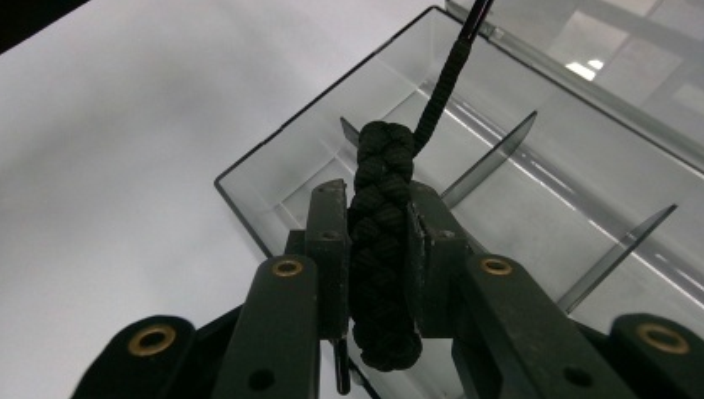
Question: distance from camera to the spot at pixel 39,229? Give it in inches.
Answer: approx. 8.4 in

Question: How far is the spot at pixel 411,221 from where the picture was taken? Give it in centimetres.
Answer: approx. 8.2 cm

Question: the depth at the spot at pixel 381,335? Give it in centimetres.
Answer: approx. 8.7 cm

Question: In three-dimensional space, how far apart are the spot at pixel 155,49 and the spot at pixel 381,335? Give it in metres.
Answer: approx. 0.262 m

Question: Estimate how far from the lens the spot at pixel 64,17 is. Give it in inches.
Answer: approx. 11.5 in

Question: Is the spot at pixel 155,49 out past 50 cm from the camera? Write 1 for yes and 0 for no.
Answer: 0

